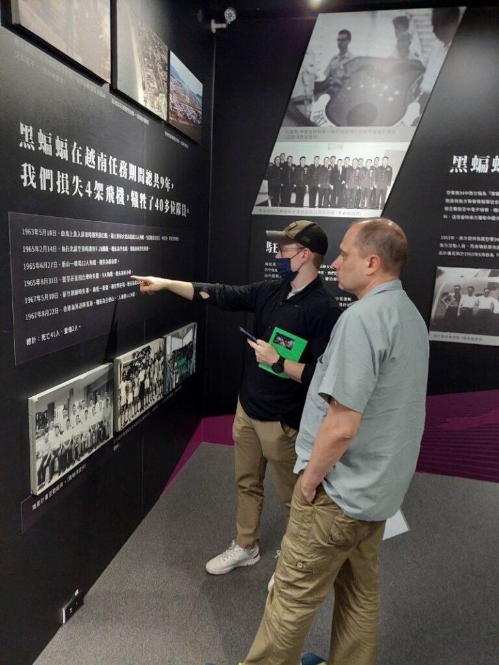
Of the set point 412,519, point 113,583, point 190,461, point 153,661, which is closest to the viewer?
point 153,661

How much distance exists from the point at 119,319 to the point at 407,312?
1.27 m

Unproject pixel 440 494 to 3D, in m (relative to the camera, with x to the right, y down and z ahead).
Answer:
(1.27, 1.08, 2.98)

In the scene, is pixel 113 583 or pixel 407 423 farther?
pixel 113 583

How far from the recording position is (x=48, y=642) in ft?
5.62

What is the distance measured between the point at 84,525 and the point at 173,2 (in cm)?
256

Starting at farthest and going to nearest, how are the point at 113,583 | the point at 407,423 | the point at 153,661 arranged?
the point at 113,583, the point at 153,661, the point at 407,423

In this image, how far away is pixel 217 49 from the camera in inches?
118

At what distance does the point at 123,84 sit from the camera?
1.83 metres

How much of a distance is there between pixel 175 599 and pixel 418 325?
63.0 inches

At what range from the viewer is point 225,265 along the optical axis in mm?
3271

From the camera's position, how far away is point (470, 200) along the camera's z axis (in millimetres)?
2887

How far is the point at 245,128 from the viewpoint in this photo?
307 centimetres

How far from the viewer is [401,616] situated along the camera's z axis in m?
1.94

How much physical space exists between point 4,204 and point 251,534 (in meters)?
1.75

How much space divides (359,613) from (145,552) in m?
1.19

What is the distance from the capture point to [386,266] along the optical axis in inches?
49.8

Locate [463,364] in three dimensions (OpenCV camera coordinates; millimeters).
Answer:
(1472, 221, 3076)

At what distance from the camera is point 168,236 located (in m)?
2.46

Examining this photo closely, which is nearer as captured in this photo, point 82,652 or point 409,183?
point 82,652

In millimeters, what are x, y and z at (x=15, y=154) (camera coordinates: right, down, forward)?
(-688, -525, 1317)

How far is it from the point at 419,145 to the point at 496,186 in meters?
0.55
